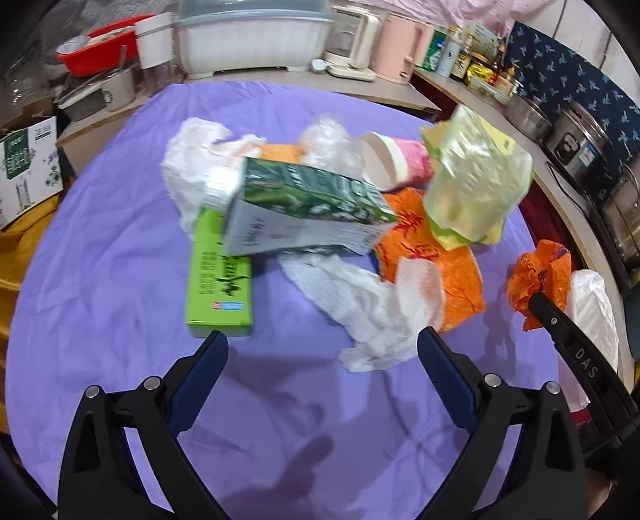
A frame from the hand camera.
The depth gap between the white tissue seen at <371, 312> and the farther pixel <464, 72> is 49.0 cm.
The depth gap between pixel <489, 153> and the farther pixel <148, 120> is 14.0 cm.
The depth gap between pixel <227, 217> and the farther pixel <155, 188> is 7.6 cm.
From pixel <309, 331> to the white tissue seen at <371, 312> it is 4.5 cm.
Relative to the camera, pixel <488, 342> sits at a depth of 18.7 cm.
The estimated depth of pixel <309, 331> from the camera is 16.6 cm.
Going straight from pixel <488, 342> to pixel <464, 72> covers 104.1 cm.
